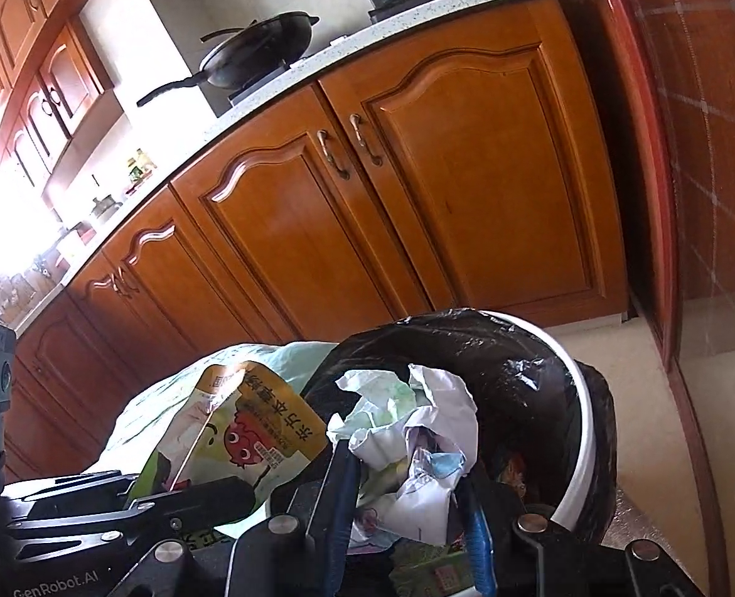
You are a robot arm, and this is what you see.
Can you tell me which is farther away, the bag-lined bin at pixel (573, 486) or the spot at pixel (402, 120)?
the spot at pixel (402, 120)

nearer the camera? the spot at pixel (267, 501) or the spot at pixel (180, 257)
the spot at pixel (267, 501)

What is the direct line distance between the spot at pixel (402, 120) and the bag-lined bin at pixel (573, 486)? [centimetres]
66cm

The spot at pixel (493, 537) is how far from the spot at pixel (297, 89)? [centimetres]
75cm

